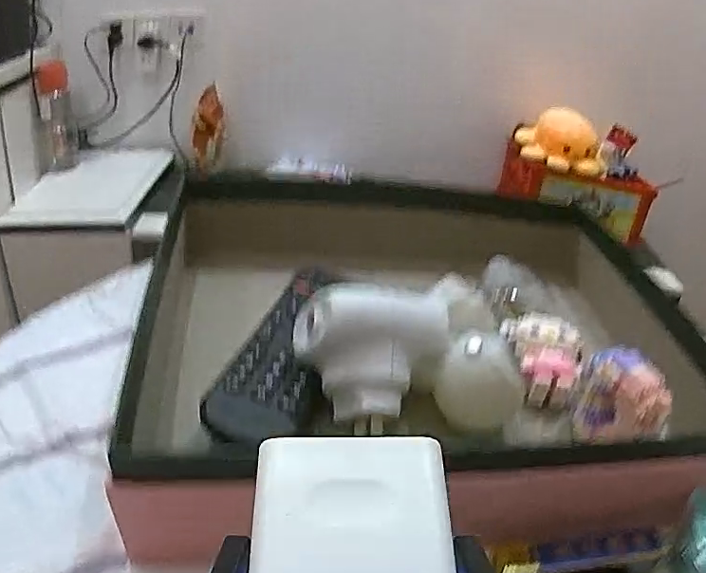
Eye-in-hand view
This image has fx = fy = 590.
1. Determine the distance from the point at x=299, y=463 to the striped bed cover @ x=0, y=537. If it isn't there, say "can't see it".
~0.161 m
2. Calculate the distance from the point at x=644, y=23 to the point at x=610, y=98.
~0.228 m
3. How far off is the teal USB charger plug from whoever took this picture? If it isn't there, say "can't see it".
can't see it
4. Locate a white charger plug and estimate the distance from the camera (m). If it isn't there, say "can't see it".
x=351, y=565, 0.095 m
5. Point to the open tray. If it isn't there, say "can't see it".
x=147, y=347
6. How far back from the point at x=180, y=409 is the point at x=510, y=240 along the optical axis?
~0.150 m
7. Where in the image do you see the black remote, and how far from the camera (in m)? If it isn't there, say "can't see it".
x=266, y=371, 0.263 m
